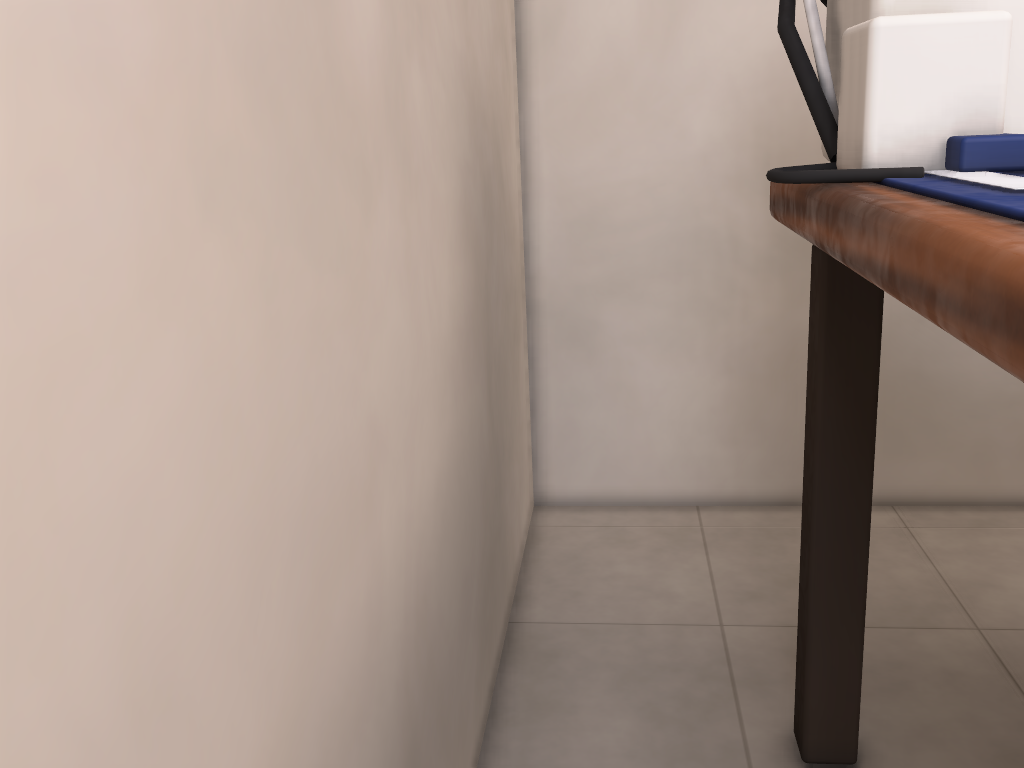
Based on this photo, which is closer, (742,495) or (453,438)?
(453,438)

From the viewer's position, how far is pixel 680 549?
6.149ft

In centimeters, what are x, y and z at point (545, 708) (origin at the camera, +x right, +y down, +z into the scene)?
(4.8, 46.2, 138.7)

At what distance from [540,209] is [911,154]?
1136 millimetres

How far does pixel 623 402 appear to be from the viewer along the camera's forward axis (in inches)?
80.16

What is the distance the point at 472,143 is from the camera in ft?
4.267

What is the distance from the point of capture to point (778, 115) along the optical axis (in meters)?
1.855

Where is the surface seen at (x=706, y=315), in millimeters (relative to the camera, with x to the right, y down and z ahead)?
(393, -138, 1970)

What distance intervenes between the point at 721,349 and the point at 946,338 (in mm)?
438

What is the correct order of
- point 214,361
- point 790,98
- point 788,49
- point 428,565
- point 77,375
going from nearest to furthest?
1. point 77,375
2. point 214,361
3. point 428,565
4. point 788,49
5. point 790,98

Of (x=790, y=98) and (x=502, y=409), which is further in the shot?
(x=790, y=98)

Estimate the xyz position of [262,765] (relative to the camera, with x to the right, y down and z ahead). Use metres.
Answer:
(-0.134, 0.204, 0.522)

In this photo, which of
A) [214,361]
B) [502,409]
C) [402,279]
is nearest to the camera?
[214,361]

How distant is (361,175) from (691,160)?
1275 mm

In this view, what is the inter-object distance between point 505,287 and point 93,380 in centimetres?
130.9

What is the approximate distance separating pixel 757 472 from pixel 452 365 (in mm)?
1110

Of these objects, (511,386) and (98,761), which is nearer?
(98,761)

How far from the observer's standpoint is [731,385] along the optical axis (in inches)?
78.84

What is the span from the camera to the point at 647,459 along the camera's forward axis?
6.770 feet

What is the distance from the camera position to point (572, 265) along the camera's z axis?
1.972 meters

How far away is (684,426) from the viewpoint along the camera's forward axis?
6.679ft

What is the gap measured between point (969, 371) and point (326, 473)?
1666 millimetres

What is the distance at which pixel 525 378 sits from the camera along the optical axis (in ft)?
6.471
